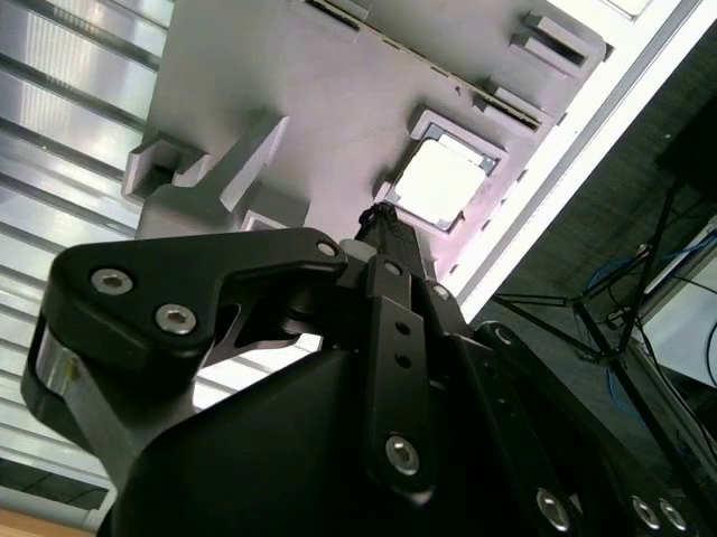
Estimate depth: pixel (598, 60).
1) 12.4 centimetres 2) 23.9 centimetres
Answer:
2
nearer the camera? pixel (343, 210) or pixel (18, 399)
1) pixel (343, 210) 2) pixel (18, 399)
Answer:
1
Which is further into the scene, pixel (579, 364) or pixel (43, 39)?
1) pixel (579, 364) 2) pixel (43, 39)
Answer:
1
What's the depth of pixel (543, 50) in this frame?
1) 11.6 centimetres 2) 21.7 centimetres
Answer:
2
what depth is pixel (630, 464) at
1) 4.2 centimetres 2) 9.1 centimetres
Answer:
2
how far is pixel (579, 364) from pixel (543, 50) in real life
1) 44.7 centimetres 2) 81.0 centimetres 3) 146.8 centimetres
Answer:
3
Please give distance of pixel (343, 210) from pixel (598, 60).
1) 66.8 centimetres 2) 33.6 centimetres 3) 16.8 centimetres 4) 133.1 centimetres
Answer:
3
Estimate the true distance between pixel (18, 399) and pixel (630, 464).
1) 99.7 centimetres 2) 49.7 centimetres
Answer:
2
